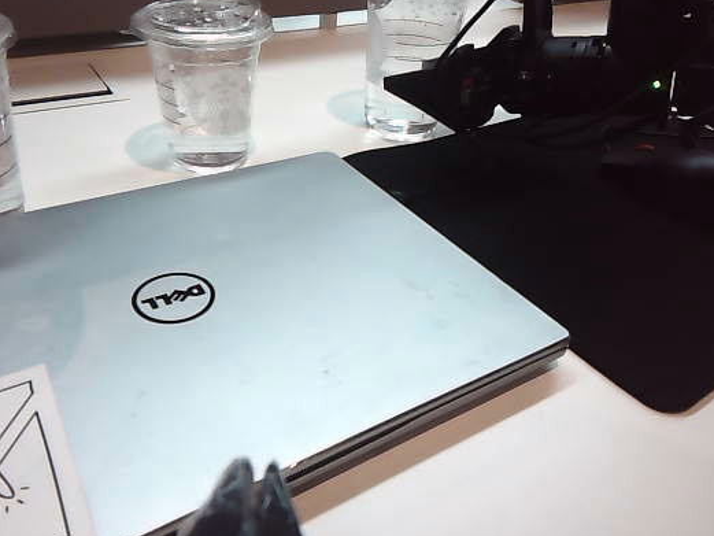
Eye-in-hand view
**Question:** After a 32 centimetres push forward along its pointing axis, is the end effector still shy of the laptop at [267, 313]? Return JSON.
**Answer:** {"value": false}

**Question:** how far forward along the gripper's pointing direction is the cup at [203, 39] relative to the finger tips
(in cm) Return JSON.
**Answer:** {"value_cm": 35.3}

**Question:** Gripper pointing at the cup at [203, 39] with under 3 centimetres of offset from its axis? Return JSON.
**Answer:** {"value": false}

